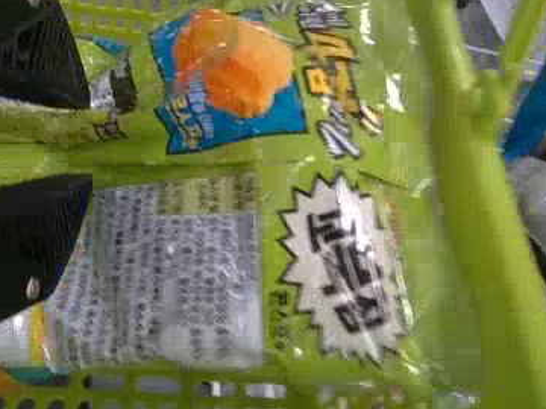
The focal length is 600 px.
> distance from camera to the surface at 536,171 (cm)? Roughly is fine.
42
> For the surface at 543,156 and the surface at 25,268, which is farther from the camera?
surface at 543,156
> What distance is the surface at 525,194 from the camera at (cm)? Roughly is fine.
42
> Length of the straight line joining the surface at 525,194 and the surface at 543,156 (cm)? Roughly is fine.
3
